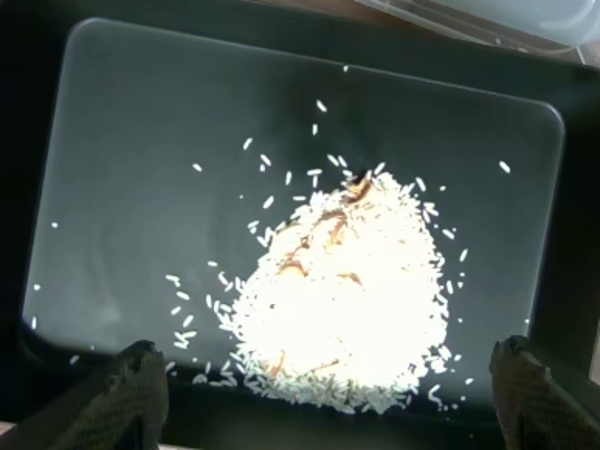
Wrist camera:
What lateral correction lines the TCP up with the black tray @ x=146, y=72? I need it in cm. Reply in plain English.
In the left-right direction, the black tray @ x=146, y=72 is displaced from the claw by 8.4cm left.
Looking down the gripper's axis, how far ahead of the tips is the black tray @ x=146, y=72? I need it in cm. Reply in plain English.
The approach depth from the fingertips to the black tray @ x=146, y=72 is about 16.8cm.
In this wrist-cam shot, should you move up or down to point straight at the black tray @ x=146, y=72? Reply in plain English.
To point straight at the black tray @ x=146, y=72, the robot's hand shifts in its camera picture up.
